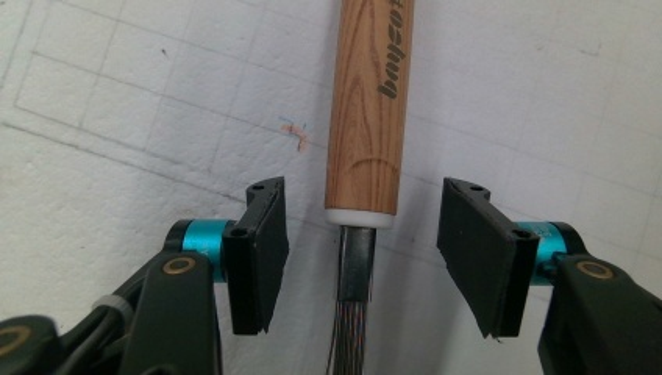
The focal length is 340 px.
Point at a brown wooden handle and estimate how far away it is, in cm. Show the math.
Position in the image: (369, 108)
Opposite edges: (332, 101), (404, 107)
Span in the image = √((404 - 332)² + (107 - 101)²) = 72 px
Physical span ≈ 2.0 cm
Depth = focal length · physical span / span in the image = 340 · 2.0 / 72 = 9.4 cm
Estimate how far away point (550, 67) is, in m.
0.11
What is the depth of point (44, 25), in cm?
11.5
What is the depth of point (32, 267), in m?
0.11
